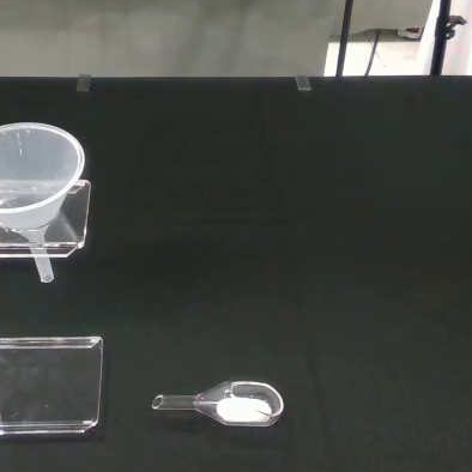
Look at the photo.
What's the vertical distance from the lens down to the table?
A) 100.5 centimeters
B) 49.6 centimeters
B
